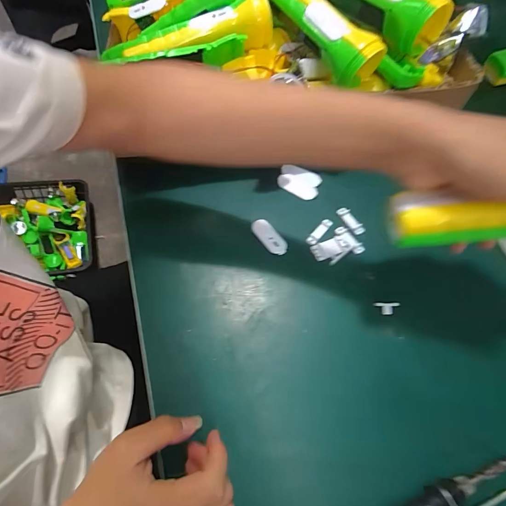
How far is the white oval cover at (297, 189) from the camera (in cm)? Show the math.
Opposite edges: (278, 176), (316, 197)
True span ~ 5.3 cm
Apparent span = sqrt((316 - 278)**2 + (197 - 176)**2) = 43 px
Focal length ~ 340 px
Depth = focal length * true span / apparent span = 340 * 5.3 / 43 = 41.9 cm
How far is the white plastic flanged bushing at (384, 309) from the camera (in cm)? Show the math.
Opposite edges: (372, 305), (399, 305)
True span ~ 2.7 cm
Apparent span = 399 - 372 = 27 px
Depth = focal length * true span / apparent span = 340 * 2.7 / 27 = 34.0 cm
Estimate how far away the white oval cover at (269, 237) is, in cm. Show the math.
Opposite edges: (254, 221), (284, 254)
True span ~ 5.1 cm
Apparent span = sqrt((284 - 254)**2 + (254 - 221)**2) = 45 px
Depth = focal length * true span / apparent span = 340 * 5.1 / 45 = 38.5 cm
